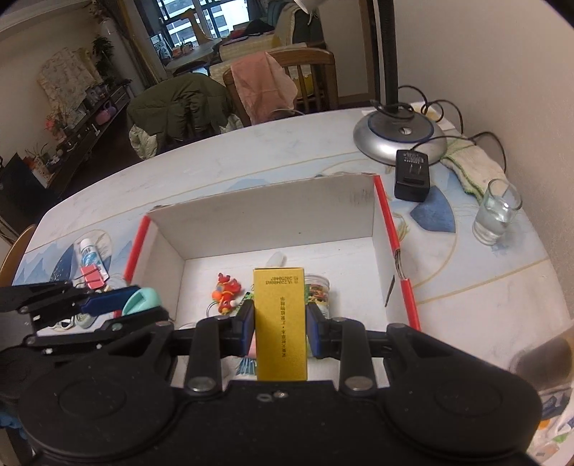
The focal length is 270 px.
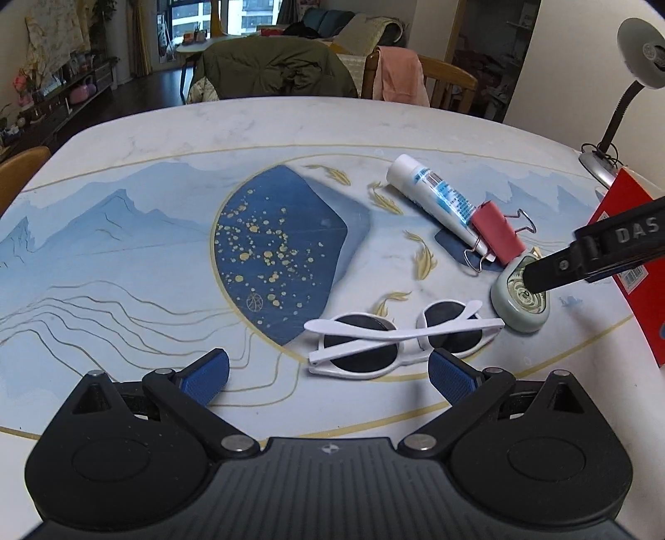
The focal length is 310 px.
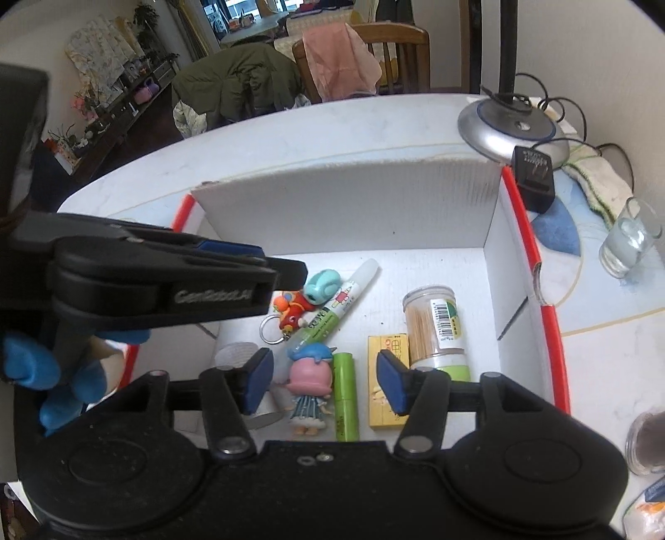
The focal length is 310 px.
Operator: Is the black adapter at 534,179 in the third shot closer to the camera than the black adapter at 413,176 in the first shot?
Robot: yes
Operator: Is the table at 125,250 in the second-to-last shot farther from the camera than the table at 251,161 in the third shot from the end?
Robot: no
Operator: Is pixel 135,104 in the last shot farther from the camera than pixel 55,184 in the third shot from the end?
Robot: yes
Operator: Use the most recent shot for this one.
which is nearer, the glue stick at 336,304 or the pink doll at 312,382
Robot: the pink doll
